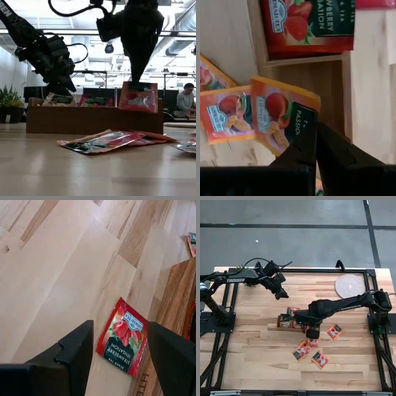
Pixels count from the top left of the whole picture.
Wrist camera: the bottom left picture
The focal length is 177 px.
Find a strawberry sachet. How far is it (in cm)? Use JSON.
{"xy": [123, 335], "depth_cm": 21.5}
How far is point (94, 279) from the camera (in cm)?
21.3
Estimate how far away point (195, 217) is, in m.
0.413
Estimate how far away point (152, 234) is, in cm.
30.1
